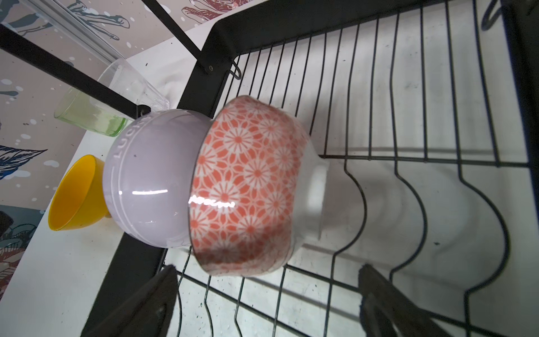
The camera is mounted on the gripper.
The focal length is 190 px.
Prompt: What's the planar correction from the current tool axis to the pink-patterned bowl at (248, 187) in inches?
Response: left: 0.3 inches and up: 1.5 inches

Prompt: How much should the hand move in the plane normal to the approach direction to point right at the lilac bowl at (149, 180) in inches?
Response: left: 3.0 inches and up: 1.0 inches

Prompt: Tell me how far into the scene the pink-patterned bowl at (248, 187) sits, measured from the camera. Give it in inches.
Response: 3.5 inches

Prompt: Ignoring left-right and up-down, how far ahead of the fingers along the approach axis is the lilac bowl at (149, 180) in inches?
Response: 1.8 inches

